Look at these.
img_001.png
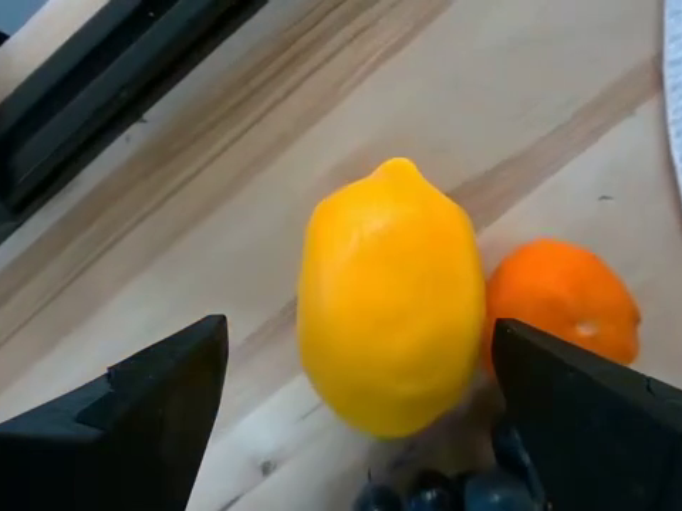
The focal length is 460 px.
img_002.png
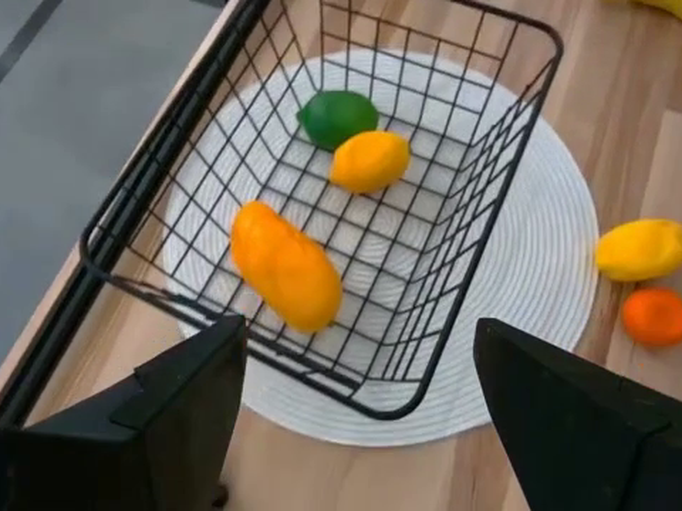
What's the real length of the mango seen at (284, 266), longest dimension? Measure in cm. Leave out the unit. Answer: 11.1
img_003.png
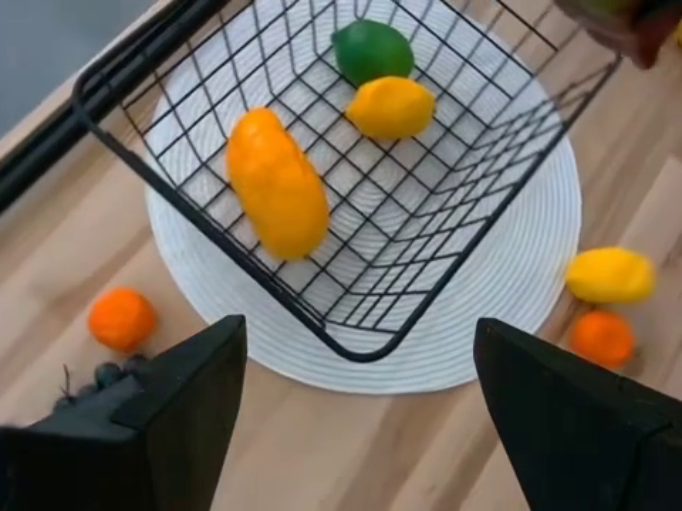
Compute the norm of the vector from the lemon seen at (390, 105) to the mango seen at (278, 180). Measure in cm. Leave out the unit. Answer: 10.7
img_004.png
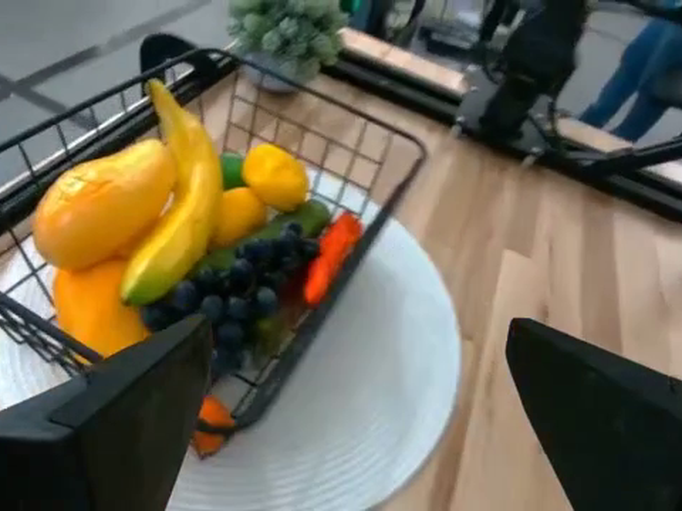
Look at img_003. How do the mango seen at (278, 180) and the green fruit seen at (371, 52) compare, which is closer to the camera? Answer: mango
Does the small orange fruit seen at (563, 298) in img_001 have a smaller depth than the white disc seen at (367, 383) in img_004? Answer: yes
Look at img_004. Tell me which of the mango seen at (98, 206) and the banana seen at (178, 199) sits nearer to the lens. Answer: mango
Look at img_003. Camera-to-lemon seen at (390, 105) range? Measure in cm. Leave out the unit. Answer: 35.0
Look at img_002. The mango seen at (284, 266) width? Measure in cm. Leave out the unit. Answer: 5.7
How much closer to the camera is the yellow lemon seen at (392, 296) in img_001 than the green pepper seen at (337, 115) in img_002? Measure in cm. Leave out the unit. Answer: 29.1
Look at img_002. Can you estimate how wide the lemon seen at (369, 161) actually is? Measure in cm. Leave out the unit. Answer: 6.2
